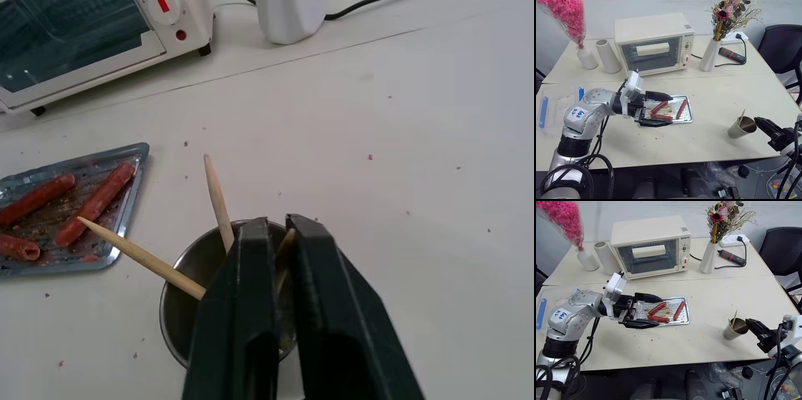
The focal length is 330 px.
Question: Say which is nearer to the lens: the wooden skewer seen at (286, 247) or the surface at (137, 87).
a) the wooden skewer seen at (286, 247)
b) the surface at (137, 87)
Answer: a

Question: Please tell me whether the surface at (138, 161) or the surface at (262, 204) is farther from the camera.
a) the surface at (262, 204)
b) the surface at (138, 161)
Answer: b

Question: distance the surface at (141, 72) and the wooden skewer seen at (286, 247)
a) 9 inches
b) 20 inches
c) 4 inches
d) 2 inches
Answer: b

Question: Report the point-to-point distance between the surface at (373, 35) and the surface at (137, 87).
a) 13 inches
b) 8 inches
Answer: a

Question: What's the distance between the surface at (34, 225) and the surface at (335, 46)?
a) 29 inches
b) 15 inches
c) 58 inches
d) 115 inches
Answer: b

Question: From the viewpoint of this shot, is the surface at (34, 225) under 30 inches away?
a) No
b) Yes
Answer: b

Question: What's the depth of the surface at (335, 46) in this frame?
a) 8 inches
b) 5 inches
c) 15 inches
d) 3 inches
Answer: c

